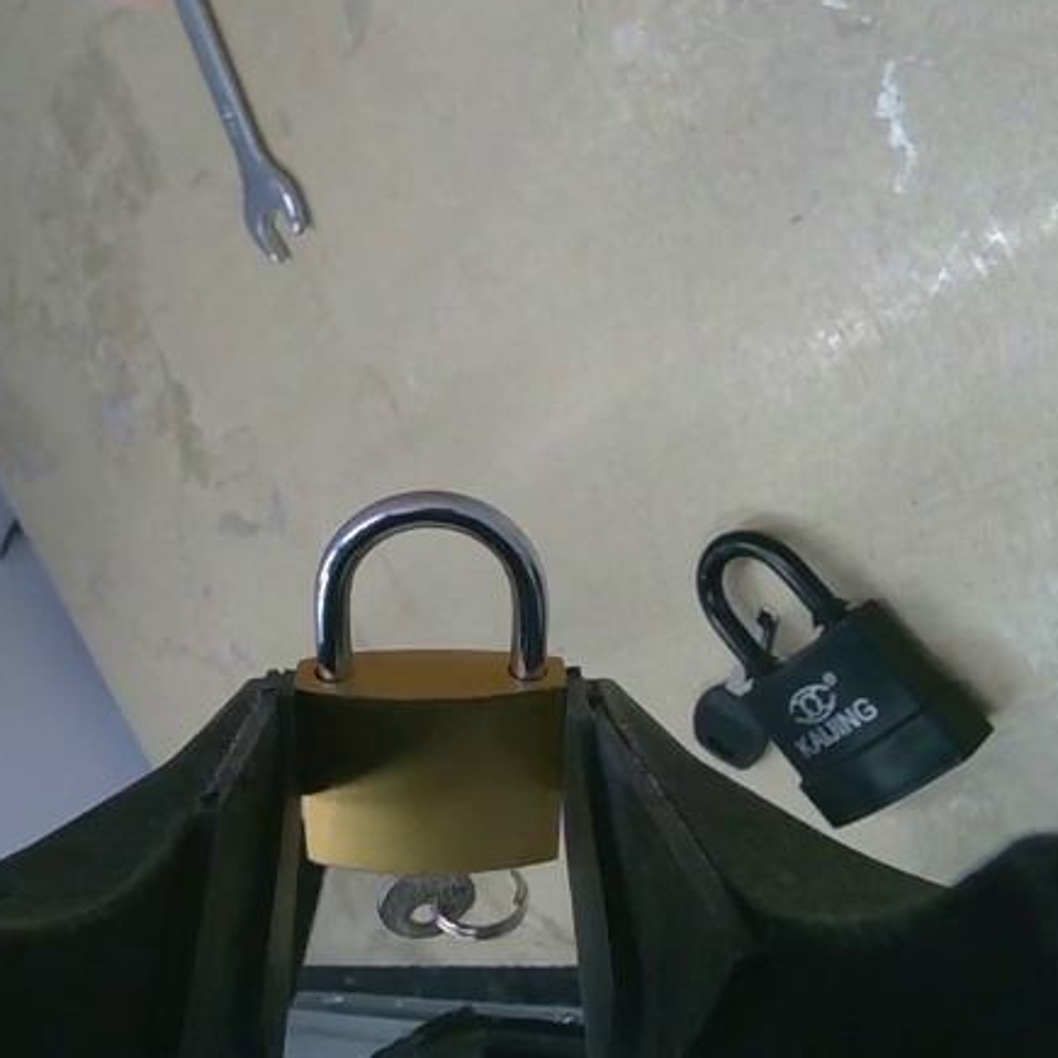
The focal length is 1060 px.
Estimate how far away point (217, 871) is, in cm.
8.1
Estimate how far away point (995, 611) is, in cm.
27.9
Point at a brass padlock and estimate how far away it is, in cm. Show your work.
Position in the image: (429, 726)
Edges: (295, 683), (565, 683)
Apparent size = 565 - 295 = 270 px
Actual size ≈ 3.7 cm
Depth = focal length * actual size / apparent size = 1060 * 3.7 / 270 = 14.5 cm
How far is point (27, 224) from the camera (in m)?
0.591
